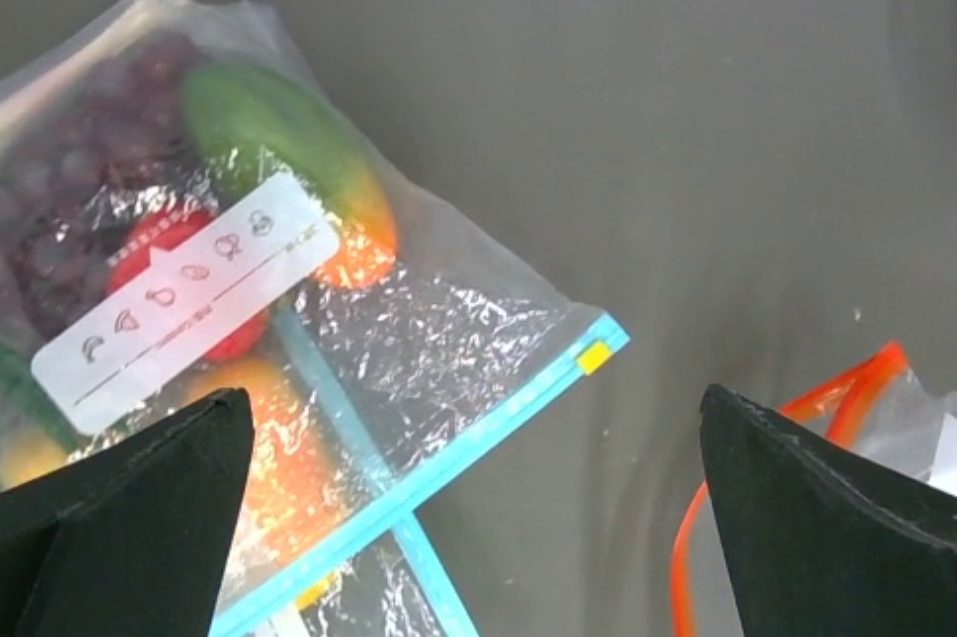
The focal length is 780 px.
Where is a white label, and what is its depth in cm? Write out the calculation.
Position in the image: (202, 285)
Endpoints: (52, 399), (311, 198)
Span in pixels = √((311 − 52)² + (399 − 198)²) = 328 px
Actual span ≈ 12.4 cm
Distance from the camera = focal length × actual span ÷ span in pixels = 780 × 12.4 ÷ 328 = 29.5 cm
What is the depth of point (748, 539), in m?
0.123
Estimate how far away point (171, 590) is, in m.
0.111
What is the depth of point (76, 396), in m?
0.290
